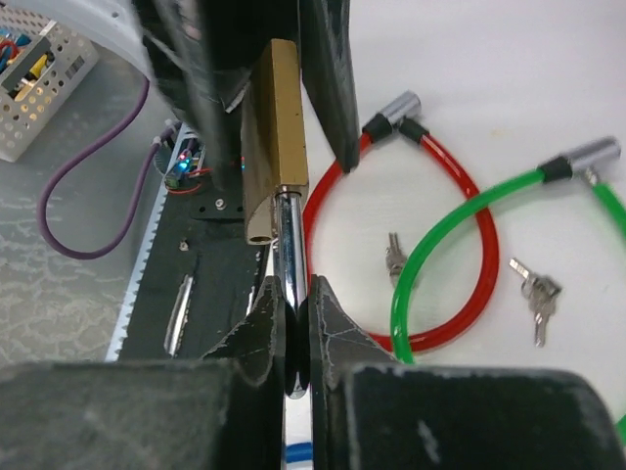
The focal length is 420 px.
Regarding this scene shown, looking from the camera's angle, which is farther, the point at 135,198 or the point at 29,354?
the point at 135,198

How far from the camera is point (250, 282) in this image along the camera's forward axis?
0.376 meters

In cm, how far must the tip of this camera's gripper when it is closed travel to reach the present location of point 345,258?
22.3

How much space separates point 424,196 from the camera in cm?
38.3

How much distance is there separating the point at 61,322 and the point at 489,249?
390mm

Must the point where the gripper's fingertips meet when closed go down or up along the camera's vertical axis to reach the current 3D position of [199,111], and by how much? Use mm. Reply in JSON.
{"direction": "up", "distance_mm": 55}

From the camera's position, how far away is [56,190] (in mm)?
481

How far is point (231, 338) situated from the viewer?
90mm

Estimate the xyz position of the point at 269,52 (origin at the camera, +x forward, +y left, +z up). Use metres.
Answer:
(0.136, 0.014, 0.059)

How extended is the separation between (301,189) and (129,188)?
15.45 inches

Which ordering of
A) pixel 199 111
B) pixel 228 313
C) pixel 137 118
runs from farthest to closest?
pixel 137 118
pixel 228 313
pixel 199 111

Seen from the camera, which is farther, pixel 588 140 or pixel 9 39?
pixel 9 39

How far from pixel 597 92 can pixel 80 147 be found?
0.560 m

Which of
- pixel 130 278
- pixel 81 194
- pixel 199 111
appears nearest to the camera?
pixel 199 111

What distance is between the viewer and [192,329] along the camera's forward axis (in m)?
0.365

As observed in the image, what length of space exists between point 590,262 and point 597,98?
6.73 inches

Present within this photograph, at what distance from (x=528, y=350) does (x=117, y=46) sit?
409 millimetres

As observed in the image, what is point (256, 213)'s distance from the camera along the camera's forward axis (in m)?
0.140

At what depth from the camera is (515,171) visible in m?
0.377

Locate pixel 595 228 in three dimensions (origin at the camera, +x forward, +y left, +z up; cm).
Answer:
(33.9, -22.5, 0.5)

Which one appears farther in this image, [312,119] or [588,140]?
[312,119]

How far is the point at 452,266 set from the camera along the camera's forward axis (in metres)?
0.347

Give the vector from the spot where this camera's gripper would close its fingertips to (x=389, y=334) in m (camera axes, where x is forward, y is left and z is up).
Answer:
(0.182, -0.064, -0.060)

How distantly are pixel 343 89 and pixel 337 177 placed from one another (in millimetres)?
277

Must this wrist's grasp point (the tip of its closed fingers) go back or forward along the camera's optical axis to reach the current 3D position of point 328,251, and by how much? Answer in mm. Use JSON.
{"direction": "forward", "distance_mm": 228}

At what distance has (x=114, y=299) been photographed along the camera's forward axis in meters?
0.394

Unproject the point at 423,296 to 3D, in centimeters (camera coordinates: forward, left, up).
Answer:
(34.1, -8.8, -4.9)
